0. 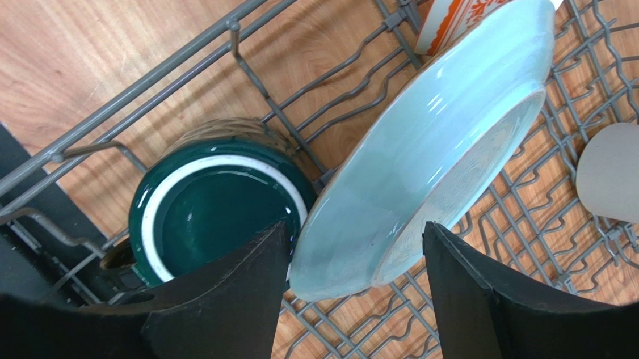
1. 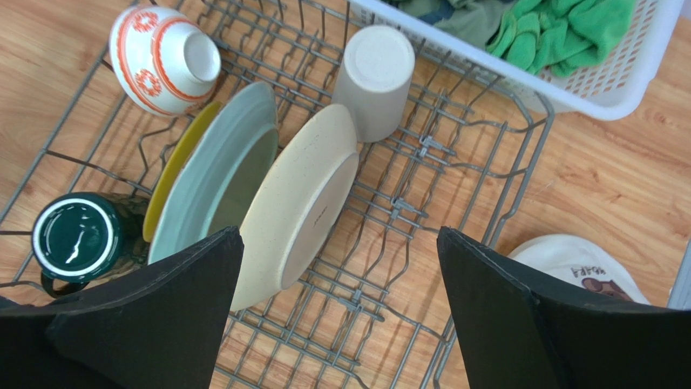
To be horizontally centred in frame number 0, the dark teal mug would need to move right.
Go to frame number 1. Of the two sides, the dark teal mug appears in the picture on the left.
